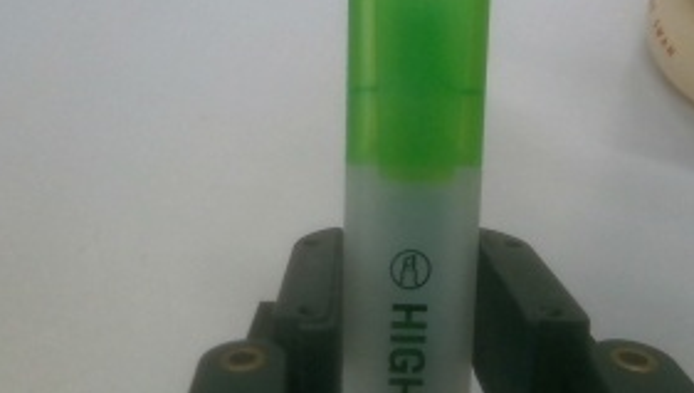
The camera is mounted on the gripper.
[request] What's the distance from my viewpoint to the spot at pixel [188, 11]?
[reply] Roughly 0.284m from the viewpoint.
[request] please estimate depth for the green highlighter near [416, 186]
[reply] It's 0.085m away.
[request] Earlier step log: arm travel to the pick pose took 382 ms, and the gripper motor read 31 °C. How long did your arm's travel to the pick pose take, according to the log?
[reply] 382 ms
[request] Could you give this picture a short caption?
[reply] A green-capped highlighter sits between a gripper's dark fingers against a pale background.
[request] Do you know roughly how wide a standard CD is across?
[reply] A standard CD is about 12 centimetres across.
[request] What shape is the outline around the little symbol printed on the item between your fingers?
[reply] Circle
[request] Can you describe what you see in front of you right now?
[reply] A highlighter with a translucent green cap and a pale grey barrel is between my two dark gripper fingers. Behind it is a plain, pale surface. Part of a cream-coloured rounded object with small lettering shows at the top right edge.
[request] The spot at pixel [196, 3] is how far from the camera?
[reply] The camera is 0.287m from the spot at pixel [196, 3].
